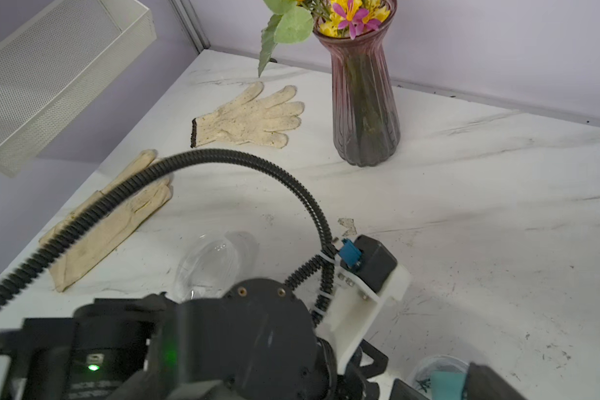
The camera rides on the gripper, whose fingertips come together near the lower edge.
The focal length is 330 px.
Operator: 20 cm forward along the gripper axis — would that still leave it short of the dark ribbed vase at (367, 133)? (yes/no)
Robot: Yes.
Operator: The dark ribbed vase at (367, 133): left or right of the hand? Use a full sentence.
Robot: Relative to my fingers, the dark ribbed vase at (367, 133) is on my right.
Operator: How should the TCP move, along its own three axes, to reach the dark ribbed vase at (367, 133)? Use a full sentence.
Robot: The fingertips will meet the dark ribbed vase at (367, 133) after a gripper-frame move of 8.2 cm to the right, 4.4 cm down and 39.8 cm forward.
